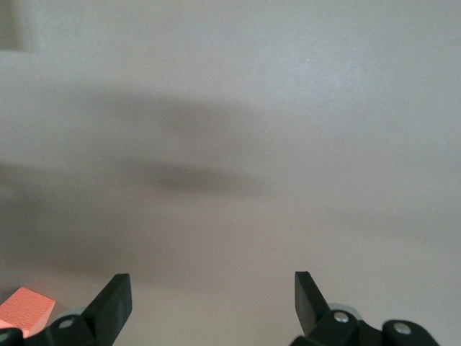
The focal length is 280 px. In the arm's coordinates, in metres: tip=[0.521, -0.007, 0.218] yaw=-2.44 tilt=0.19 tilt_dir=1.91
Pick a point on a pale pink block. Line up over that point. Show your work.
Pale pink block: pixel (26, 311)
Where the gripper would land: (233, 171)
Offset right in the picture ≈ -0.317 m
Offset up in the picture ≈ -0.218 m
Picture right, in the arm's axes = (cos(yaw), sin(yaw)) = (cos(-2.44), sin(-2.44)) = (-0.764, -0.645)
Picture up, in the arm's axes = (-sin(yaw), cos(yaw)) = (0.645, -0.764)
Move = offset right · picture right + offset up · picture up = -0.317 · (-0.764, -0.645) + (-0.218) · (0.645, -0.764) = (0.102, 0.371) m
New position = tip + move = (0.521, -0.007) + (0.102, 0.371) = (0.623, 0.364) m
Distance to move = √(0.102² + 0.371²) = 0.385 m
Already lined up (within 0.02 m)? 0.385 ≥ 0.02, so no
